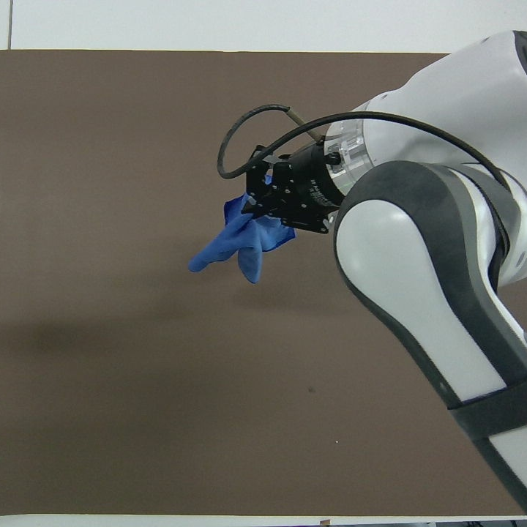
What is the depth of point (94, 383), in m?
0.84
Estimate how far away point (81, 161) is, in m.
0.88
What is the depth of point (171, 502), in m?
0.81
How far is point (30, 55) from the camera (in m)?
0.90
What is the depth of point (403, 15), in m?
0.91
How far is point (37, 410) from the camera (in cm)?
82.9
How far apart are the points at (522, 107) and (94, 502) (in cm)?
80.0
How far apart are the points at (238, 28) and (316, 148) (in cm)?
54.4
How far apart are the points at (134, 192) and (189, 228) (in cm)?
11.6
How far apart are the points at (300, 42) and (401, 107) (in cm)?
59.4
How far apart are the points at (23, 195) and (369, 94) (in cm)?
63.4
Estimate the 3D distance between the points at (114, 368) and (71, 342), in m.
0.09
